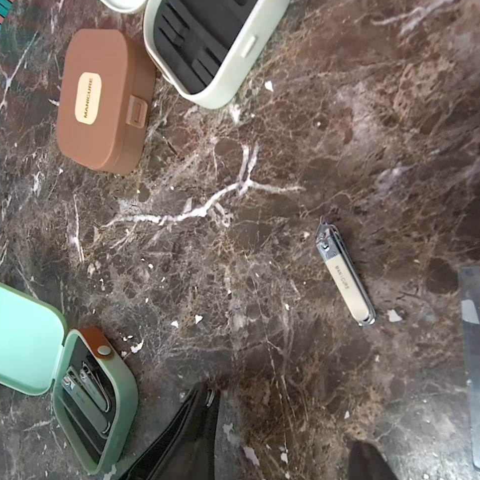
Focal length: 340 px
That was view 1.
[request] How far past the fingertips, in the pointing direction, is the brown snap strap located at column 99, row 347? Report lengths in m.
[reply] Approximately 0.188m.
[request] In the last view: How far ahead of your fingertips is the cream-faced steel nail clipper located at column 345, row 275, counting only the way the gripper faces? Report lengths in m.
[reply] Around 0.102m forward.
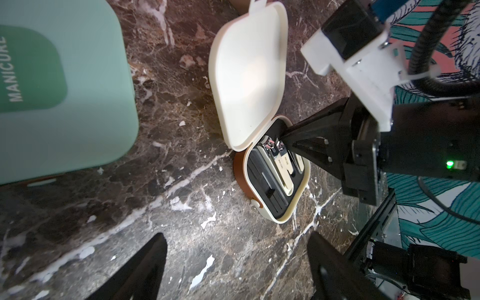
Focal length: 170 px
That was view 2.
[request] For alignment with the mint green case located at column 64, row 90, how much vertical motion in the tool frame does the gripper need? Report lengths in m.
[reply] Around 0.071m up, I think.
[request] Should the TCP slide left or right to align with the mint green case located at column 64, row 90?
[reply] The mint green case located at column 64, row 90? left.
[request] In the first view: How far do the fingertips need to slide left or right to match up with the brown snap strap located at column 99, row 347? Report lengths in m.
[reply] Roughly 0.168m left for the brown snap strap located at column 99, row 347.
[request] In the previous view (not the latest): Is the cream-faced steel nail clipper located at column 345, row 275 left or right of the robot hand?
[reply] My answer: right.
